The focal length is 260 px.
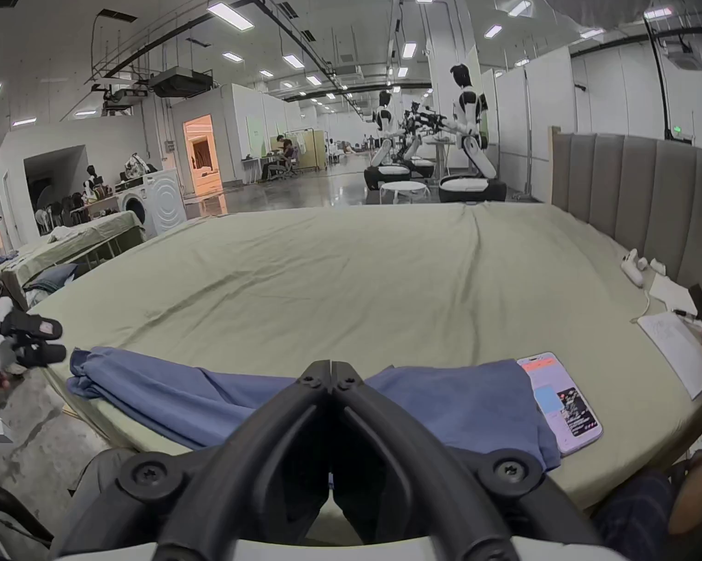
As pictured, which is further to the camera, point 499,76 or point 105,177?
point 105,177

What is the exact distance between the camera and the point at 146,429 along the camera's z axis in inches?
8.89

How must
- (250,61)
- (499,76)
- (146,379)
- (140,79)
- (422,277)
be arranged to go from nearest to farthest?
(146,379) → (422,277) → (499,76) → (140,79) → (250,61)

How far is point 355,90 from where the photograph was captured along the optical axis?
678.9cm

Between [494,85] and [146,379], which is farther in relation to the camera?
[494,85]

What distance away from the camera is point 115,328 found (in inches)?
15.86

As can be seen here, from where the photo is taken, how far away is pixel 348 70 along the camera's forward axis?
21.749 ft

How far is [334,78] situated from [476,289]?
29.645 ft

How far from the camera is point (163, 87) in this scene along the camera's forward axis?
167.85 inches

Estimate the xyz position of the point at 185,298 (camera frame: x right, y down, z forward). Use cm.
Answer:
(-36.8, 4.7, 51.0)

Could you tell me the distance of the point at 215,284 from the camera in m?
0.561

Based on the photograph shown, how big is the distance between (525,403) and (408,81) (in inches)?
362.78

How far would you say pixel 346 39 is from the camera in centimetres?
600.2

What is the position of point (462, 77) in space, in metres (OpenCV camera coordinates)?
(1.170, -1.972, 1.938)

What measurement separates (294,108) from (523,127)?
22.466 feet

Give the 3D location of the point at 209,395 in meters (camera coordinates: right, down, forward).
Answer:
(-0.168, 0.146, 0.273)

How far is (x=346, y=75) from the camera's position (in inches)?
265.36

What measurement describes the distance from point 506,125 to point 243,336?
14.293ft

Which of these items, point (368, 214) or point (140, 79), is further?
point (140, 79)

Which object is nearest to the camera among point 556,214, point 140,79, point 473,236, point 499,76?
point 473,236

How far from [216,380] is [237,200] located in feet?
18.393

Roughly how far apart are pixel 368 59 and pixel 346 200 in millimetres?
6393

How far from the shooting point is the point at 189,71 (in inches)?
173.64
